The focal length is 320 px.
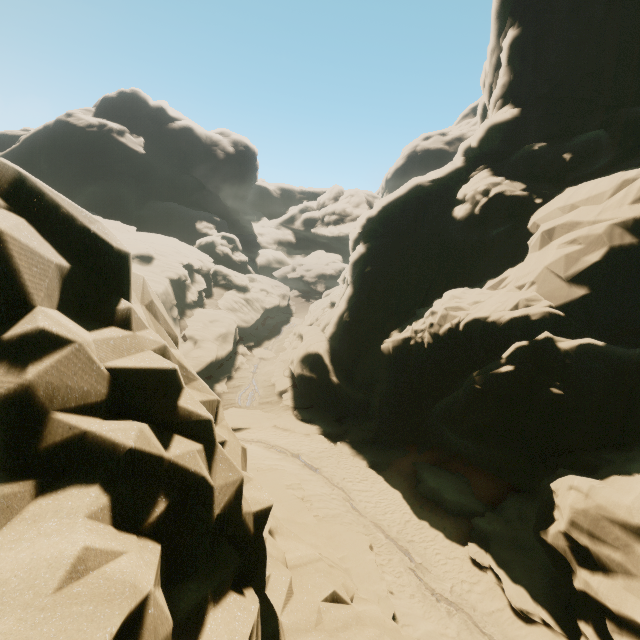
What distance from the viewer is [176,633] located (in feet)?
6.79

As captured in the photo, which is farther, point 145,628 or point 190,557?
point 190,557

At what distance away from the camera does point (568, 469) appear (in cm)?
1284

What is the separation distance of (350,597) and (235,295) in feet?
131

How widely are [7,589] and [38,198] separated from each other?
266cm

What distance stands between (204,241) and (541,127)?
43.6 meters

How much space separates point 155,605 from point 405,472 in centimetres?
2081

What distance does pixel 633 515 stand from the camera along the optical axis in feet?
30.8

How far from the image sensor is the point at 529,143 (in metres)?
23.0

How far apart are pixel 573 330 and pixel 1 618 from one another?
17675 millimetres

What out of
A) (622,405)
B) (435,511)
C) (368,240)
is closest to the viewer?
(622,405)

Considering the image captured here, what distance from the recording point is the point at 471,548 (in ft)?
46.2

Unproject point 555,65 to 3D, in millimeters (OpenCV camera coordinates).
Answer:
(16260, -17571, 22094)

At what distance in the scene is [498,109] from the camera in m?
25.0

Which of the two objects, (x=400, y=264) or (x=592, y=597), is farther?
(x=400, y=264)

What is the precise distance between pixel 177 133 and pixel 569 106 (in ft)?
239

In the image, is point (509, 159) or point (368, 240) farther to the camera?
point (368, 240)

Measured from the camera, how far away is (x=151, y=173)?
200 feet

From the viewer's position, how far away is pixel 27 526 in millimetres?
1612

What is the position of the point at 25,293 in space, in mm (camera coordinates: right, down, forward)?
(-1999, -180, 2172)

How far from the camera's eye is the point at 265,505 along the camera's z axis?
3.39 m

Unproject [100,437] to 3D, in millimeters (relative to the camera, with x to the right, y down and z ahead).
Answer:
(-1439, 770, 2098)

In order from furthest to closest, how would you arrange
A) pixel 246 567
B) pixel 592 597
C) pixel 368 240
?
pixel 368 240 → pixel 592 597 → pixel 246 567
